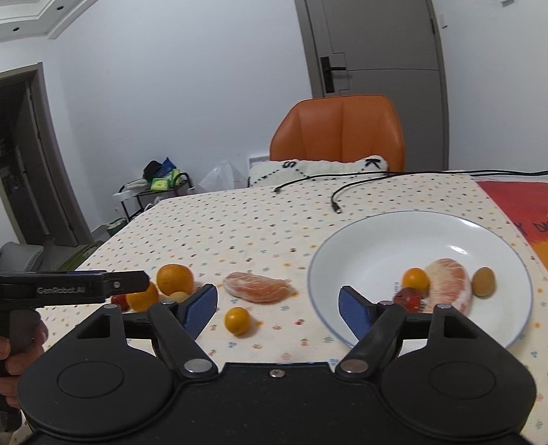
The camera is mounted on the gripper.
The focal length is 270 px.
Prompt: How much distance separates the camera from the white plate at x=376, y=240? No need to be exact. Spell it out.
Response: eleven inches

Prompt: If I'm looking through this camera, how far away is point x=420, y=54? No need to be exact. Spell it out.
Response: forty-eight inches

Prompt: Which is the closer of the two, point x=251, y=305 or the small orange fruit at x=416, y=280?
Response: the small orange fruit at x=416, y=280

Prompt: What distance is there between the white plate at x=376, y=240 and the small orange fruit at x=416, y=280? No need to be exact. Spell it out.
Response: three inches

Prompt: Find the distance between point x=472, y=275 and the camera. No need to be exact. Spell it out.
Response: eight inches

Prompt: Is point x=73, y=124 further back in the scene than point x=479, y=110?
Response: yep

